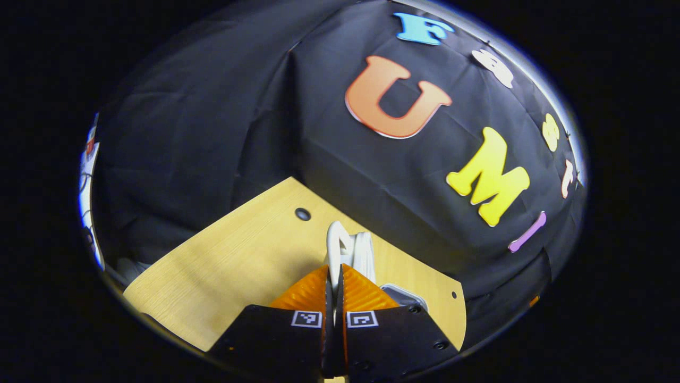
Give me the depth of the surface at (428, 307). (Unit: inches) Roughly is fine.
16 in
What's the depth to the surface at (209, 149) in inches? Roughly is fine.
16 in
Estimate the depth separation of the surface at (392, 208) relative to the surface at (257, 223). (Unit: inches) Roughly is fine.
7 in
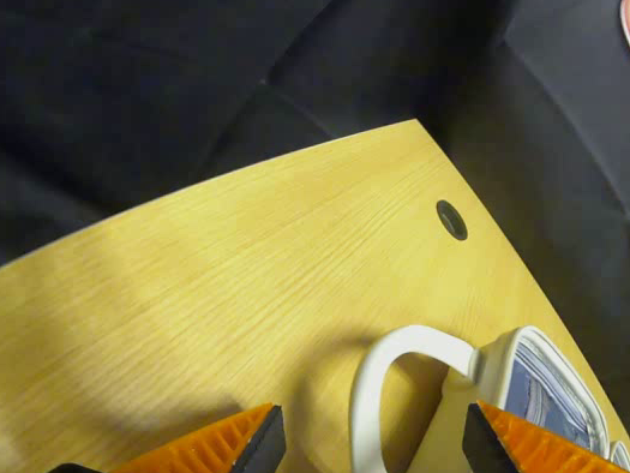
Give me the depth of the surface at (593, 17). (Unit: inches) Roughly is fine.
12 in
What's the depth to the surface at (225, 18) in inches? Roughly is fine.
15 in
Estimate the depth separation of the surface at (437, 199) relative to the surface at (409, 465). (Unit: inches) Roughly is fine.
8 in
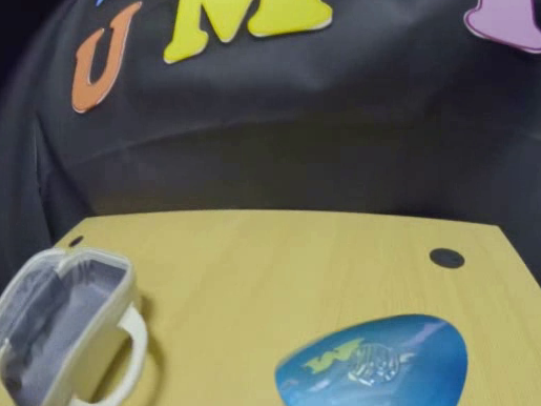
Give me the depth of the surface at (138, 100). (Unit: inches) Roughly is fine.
27 in
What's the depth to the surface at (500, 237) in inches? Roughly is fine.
21 in
